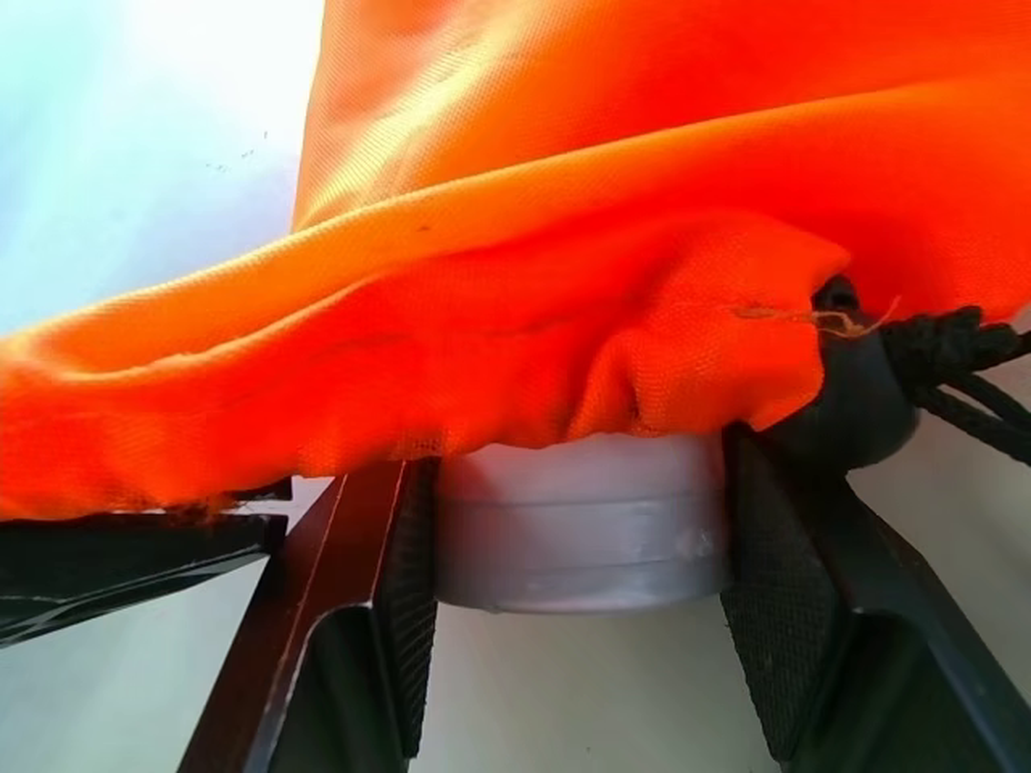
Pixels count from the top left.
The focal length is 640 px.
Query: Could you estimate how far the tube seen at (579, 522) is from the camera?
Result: It's about 7.1 centimetres away.
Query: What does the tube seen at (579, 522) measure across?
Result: I'd put it at 1.9 centimetres.
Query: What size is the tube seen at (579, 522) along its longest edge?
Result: About 3.5 centimetres.
